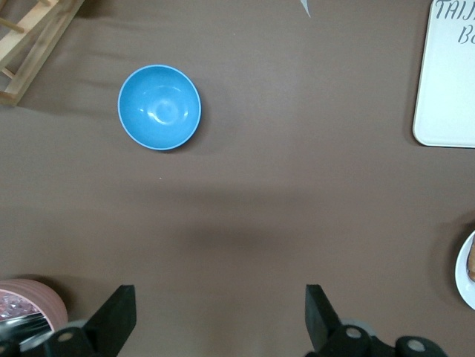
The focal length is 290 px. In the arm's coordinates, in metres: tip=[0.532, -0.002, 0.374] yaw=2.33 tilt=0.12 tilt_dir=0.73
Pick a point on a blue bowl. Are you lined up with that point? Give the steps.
Blue bowl: pixel (159, 103)
Spot straight below the gripper: (234, 172)
Error right in the image ≈ -0.129 m
Error up in the image ≈ 0.127 m
Image right, in the arm's axes = (cos(yaw), sin(yaw)) = (cos(2.33), sin(2.33)) = (-0.688, 0.725)
Image up, in the arm's axes = (-sin(yaw), cos(yaw)) = (-0.725, -0.688)
Move = error right × image right + error up × image up = -0.129 × (-0.688, 0.725) + 0.127 × (-0.725, -0.688) = (-0.003, -0.181) m
New position = tip + move = (0.532, -0.002) + (-0.003, -0.181) = (0.529, -0.183) m
Length of the move = √((-0.003)² + (-0.181)²) = 0.181 m
Lined up (within 0.02 m)? 0.181 ≥ 0.02, so no
